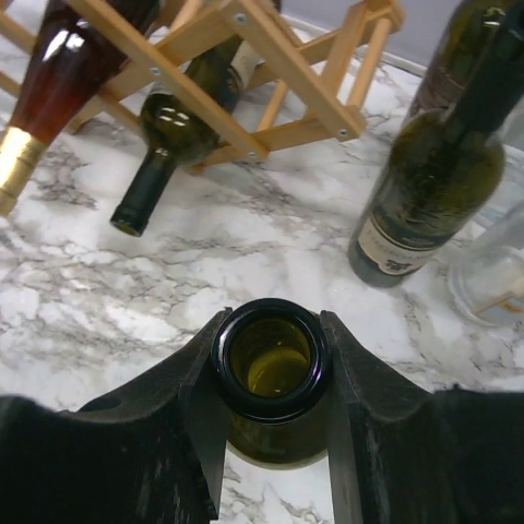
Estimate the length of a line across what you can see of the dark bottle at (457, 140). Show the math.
Real size: about 6.2 cm
Edge pixels: (426, 112), (500, 179)
Size in pixels = sqrt((500 - 426)^2 + (179 - 112)^2) = 100 px
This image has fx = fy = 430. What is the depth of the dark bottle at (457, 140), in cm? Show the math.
Depth = focal length * real size / size in pixels = 430 * 6.2 / 100 = 26.7 cm
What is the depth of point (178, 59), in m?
0.31
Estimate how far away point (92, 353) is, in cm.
40.8
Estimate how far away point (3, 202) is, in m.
0.31
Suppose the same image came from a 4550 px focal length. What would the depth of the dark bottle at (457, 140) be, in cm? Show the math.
Depth = focal length * real size / size in pixels = 4550 * 6.2 / 100 = 282.1 cm
